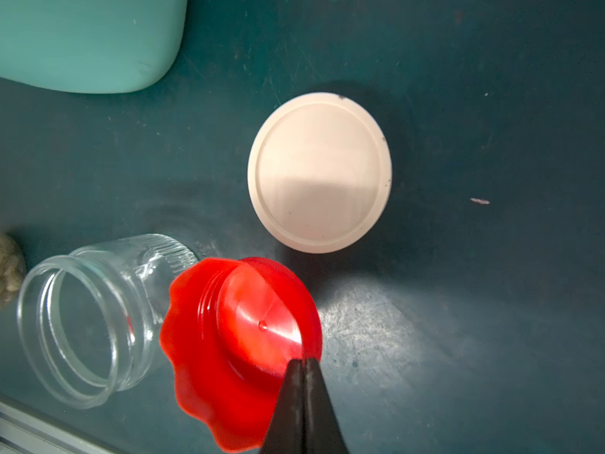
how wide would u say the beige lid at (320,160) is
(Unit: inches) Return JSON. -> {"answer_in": 3.2}
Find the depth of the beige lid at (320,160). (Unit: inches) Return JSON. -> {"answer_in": 5.7}
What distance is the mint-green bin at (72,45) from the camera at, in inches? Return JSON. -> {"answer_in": 5.7}
